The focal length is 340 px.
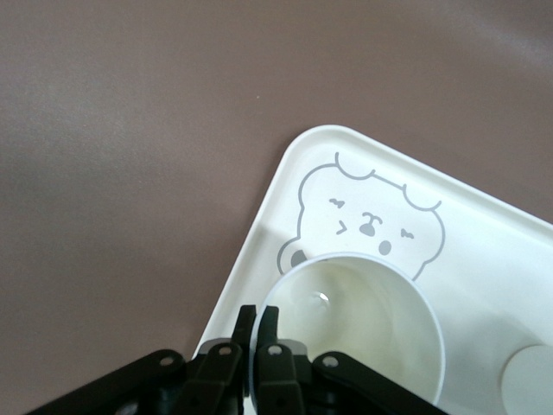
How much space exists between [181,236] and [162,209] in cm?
2.1

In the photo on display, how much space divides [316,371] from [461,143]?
192mm

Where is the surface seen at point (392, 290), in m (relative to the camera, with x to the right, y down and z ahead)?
(0.054, 0.038, 0.160)

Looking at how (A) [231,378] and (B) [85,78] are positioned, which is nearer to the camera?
(A) [231,378]

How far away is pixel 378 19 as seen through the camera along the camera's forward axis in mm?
229

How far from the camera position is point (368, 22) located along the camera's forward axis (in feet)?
0.750

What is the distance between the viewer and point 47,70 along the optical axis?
0.212 meters

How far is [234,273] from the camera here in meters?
0.204

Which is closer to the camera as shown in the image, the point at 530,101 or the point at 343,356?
the point at 343,356

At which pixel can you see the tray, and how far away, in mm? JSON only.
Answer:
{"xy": [260, 228], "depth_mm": 212}

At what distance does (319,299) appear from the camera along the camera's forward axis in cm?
20.1

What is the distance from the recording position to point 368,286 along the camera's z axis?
178mm

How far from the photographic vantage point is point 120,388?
97 millimetres

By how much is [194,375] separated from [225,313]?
10.6cm

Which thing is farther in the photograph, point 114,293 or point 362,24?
point 362,24

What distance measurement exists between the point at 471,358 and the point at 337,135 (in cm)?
17.1

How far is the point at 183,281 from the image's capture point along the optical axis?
0.692ft

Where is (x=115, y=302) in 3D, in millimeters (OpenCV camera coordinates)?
(-102, 57, 207)
